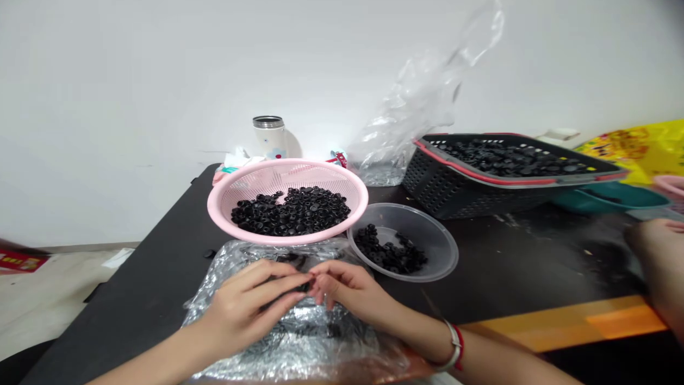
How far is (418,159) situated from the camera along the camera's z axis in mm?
434

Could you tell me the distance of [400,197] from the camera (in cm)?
49.2

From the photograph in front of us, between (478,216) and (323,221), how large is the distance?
37.9 centimetres

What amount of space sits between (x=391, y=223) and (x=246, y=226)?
296mm

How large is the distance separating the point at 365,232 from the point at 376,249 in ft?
0.158

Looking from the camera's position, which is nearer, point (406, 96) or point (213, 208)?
point (213, 208)

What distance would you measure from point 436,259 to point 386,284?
9.6cm

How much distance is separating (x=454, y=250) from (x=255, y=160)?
1.636 feet

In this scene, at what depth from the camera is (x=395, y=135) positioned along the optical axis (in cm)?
45.7

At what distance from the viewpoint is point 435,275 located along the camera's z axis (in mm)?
238

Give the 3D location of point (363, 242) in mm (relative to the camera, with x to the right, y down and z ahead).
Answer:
(39, 122, 323)

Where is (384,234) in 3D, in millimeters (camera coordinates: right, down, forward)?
(90, 120, 375)

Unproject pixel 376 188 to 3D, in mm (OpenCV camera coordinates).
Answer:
(102, -15, 513)

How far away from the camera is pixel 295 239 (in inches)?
9.69

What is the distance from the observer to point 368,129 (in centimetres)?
39.5

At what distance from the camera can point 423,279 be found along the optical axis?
23.2 cm

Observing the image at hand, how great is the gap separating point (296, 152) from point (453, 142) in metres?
0.450

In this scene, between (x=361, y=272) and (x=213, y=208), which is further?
(x=213, y=208)

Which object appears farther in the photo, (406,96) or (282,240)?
(406,96)

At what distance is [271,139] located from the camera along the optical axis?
1.365 ft

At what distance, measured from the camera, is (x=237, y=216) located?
0.297 meters

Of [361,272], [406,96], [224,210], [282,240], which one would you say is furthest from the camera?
[406,96]

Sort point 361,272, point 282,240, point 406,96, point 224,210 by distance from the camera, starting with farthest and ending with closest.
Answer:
1. point 406,96
2. point 224,210
3. point 282,240
4. point 361,272
